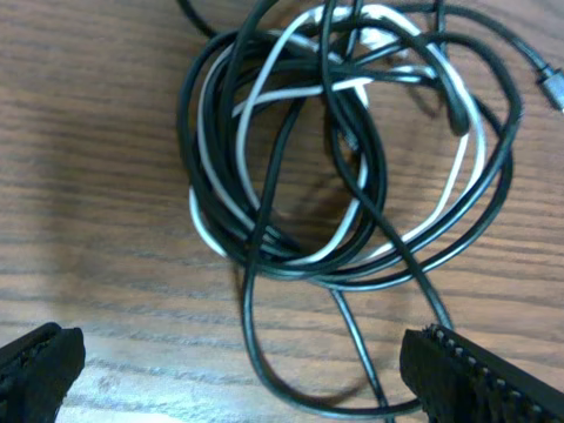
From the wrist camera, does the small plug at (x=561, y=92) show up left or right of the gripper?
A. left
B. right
B
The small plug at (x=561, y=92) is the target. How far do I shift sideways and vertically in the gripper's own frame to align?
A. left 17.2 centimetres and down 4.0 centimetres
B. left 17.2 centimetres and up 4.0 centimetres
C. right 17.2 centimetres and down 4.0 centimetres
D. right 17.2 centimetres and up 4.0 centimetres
D
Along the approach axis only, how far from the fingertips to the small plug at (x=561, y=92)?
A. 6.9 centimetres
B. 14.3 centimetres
B
